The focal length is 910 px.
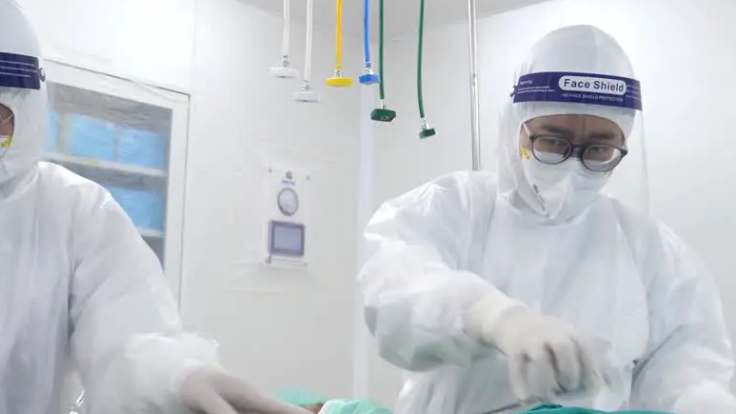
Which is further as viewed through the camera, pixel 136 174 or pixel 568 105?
pixel 136 174

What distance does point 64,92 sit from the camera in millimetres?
2521

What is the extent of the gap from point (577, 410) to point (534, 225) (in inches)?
24.9

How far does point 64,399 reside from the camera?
1291 millimetres

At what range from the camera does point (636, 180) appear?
5.03ft

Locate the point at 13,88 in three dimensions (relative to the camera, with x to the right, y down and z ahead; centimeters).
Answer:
(-50, -17, 125)

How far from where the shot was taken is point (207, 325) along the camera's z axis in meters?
2.85

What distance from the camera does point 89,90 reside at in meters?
2.59

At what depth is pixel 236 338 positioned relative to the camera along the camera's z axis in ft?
9.63

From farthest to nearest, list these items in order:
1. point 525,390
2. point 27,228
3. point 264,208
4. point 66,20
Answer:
1. point 264,208
2. point 66,20
3. point 27,228
4. point 525,390

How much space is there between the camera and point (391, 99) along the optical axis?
3.41m

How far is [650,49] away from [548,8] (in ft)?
1.25

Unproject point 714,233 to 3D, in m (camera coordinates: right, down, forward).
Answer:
(0.97, 0.07, 2.59)

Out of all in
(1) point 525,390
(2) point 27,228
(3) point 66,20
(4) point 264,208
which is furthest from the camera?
(4) point 264,208

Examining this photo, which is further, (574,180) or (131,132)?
(131,132)

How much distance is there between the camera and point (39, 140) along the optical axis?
130cm

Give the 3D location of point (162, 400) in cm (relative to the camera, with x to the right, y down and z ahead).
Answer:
(-23, 22, 100)

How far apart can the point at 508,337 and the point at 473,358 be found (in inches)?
6.7

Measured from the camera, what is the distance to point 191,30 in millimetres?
2915

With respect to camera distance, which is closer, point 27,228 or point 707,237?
point 27,228

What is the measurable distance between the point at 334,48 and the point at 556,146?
2.01 metres

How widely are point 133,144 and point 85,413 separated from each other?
882 mm

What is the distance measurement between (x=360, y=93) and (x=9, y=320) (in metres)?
2.35
